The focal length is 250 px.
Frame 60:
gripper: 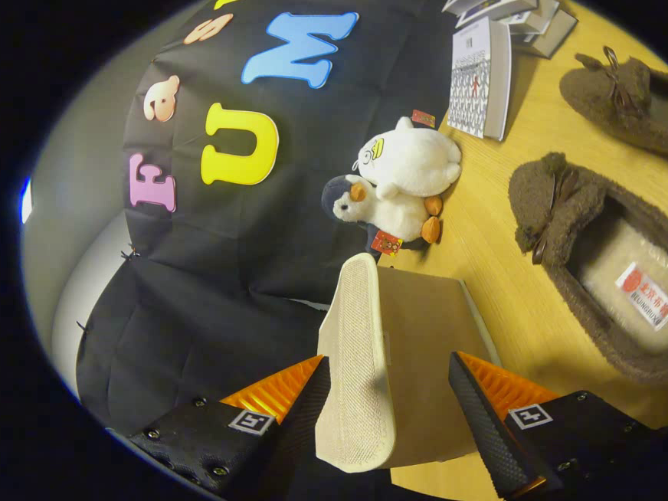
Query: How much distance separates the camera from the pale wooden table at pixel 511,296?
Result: 22.3 cm
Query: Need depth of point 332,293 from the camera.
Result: 112.3 cm
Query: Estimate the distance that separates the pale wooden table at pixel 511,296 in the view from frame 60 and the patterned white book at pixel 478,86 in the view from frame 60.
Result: 34.1 cm
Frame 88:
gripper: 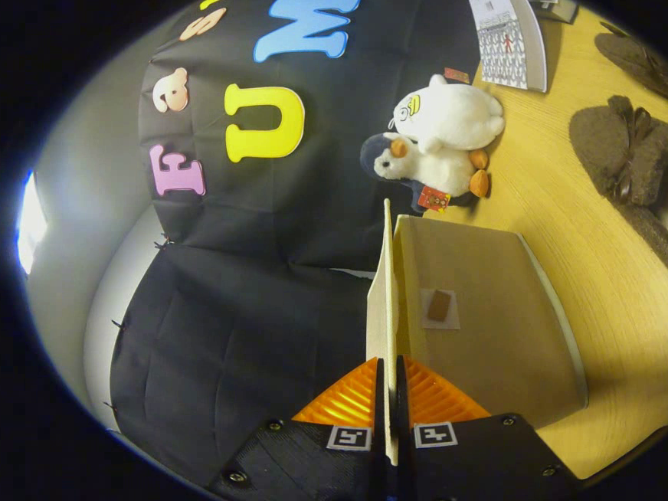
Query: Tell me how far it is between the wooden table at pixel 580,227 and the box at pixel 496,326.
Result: 15.2 cm
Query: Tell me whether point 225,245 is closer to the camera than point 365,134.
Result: no
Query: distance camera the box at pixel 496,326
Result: 16.5 cm
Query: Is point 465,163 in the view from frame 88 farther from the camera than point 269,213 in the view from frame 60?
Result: no
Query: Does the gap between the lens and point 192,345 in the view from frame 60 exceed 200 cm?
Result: no
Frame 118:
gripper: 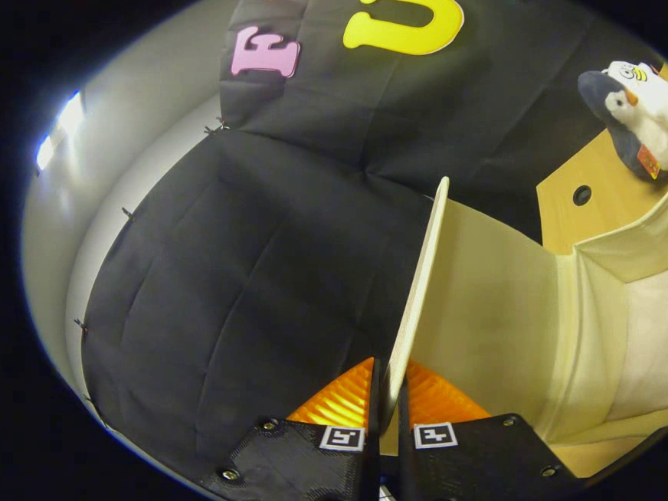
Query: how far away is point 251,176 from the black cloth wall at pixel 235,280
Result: 44.4 cm
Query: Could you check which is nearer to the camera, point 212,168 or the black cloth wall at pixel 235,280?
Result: the black cloth wall at pixel 235,280
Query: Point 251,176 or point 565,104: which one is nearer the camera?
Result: point 565,104
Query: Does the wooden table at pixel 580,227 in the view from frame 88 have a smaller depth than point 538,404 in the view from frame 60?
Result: no
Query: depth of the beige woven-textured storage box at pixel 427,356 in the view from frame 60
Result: 19.8 cm
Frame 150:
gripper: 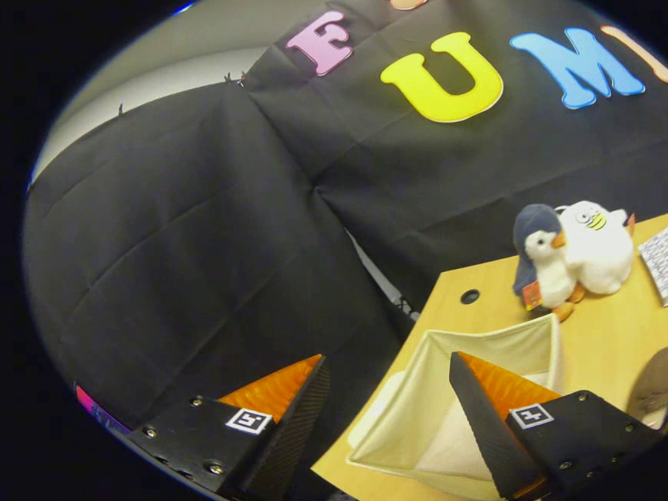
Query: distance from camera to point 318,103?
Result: 80.9 cm
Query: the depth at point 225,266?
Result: 74.1 cm
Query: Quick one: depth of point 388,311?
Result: 102.2 cm
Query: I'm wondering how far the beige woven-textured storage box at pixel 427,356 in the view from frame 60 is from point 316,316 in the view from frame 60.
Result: 88.7 cm
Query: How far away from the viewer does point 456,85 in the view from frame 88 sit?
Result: 30.6 cm
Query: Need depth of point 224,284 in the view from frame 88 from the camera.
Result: 105.8 cm
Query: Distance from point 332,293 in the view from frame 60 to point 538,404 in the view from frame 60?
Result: 108.7 cm
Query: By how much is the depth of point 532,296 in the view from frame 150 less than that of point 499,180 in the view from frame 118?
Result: 33.9 cm
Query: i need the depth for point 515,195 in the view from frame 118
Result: 66.9 cm
